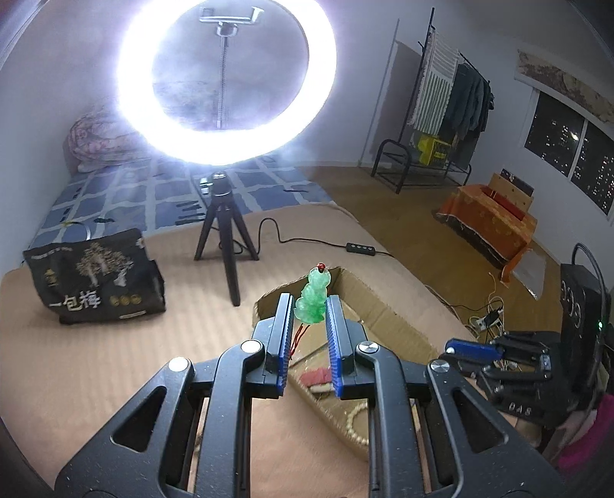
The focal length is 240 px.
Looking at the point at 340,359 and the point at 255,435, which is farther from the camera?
the point at 255,435

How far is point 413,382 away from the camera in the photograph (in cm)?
6.2

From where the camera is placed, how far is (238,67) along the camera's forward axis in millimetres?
204

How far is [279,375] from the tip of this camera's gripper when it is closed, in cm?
6.2

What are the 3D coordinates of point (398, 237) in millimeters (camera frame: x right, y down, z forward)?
(506, -24, 1255)

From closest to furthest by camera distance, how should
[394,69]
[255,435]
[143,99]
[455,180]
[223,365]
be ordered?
[223,365]
[143,99]
[255,435]
[394,69]
[455,180]

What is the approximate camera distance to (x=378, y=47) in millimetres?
1370

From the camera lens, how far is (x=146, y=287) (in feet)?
0.881

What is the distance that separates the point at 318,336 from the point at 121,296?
0.974 ft

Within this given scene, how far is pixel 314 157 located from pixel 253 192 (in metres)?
1.301

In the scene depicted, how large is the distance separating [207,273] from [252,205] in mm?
278

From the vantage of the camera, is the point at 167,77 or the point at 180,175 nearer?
the point at 167,77

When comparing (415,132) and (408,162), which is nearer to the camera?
(408,162)

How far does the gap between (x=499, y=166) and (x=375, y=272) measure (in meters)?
2.669

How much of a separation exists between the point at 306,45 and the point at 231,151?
16.1cm

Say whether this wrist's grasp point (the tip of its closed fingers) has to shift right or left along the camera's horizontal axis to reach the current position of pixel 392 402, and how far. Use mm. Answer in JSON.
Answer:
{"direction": "right", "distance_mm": 24}

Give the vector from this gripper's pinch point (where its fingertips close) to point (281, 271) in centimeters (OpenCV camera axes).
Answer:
(-5.0, 2.1, 30.6)

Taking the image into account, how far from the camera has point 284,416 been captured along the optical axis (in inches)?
9.04

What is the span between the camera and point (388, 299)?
42.2 cm

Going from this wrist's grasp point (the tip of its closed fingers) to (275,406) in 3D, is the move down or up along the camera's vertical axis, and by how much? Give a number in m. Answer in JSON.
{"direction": "down", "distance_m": 0.169}

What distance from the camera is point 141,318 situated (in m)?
0.285

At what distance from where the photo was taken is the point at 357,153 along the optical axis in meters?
2.029

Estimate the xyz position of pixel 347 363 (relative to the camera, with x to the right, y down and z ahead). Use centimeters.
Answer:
(1.3, 4.2, 7.3)

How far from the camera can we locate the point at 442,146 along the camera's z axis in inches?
72.28

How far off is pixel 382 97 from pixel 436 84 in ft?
1.697

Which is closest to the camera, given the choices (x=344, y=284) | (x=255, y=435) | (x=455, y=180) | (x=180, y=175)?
(x=255, y=435)

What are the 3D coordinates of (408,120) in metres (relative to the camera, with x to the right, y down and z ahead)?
(0.791, -0.954, 1.556)
